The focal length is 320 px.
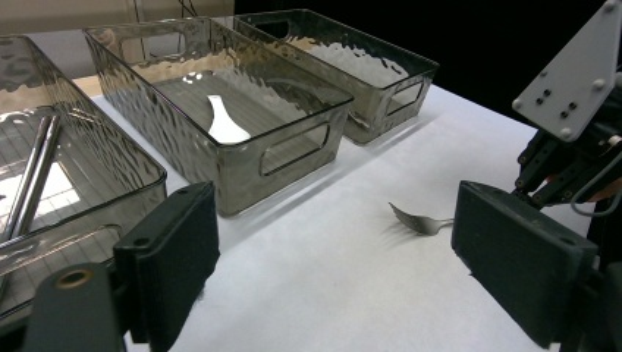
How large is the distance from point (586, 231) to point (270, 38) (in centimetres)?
42.6

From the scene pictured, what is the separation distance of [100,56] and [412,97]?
0.368 m

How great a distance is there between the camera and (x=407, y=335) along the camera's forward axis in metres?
0.217

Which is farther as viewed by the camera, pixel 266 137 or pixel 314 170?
pixel 314 170

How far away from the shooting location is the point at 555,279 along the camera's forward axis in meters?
0.064

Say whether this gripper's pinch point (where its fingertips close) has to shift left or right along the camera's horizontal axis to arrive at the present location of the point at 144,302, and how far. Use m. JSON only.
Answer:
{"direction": "left", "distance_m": 0.044}

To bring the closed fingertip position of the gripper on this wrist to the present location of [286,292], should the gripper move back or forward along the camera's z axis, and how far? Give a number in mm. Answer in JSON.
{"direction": "forward", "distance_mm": 114}

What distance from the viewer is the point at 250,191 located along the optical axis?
0.268 meters

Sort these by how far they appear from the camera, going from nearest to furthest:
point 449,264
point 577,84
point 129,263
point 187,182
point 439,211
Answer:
point 129,263
point 577,84
point 449,264
point 187,182
point 439,211

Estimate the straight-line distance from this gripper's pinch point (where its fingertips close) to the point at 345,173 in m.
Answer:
0.230

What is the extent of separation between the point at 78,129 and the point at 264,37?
0.246 m

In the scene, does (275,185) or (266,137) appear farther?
(275,185)

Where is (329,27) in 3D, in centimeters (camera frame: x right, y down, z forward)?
(3.0, -24.8, 52.7)

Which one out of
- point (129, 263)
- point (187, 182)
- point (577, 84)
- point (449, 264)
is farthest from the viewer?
point (187, 182)

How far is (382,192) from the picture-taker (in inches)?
12.91

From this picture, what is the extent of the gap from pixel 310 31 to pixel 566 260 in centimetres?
56.2

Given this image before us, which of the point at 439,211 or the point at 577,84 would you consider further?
the point at 439,211

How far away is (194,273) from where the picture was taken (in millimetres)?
82

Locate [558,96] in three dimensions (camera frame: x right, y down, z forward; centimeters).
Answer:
(17.3, -5.6, 22.0)

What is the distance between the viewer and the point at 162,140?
0.974 ft

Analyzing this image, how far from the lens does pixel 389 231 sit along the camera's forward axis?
0.288 m

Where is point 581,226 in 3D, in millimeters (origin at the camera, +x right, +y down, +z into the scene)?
(288, 54, 336)

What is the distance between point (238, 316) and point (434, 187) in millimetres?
245

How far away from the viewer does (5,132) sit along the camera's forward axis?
30.3 centimetres

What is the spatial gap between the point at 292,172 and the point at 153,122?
138 millimetres

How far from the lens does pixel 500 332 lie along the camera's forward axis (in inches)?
9.01

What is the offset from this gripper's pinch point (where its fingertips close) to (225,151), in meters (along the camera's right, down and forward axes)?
(-0.070, -0.025, 0.109)
